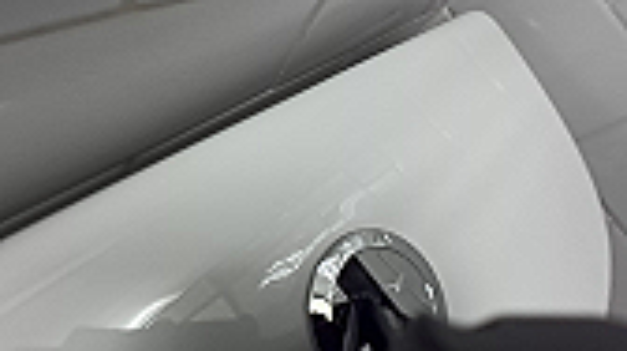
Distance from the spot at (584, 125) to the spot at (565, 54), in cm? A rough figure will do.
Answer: Somewhere around 6 cm.
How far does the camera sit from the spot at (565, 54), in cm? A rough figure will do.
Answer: Around 25 cm.
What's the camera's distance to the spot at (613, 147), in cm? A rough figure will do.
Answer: Roughly 25 cm.
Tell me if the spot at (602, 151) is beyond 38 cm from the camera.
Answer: No.
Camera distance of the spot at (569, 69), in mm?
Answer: It's about 247 mm away.
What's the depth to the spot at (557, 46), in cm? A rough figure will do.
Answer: The spot at (557, 46) sits about 25 cm away.
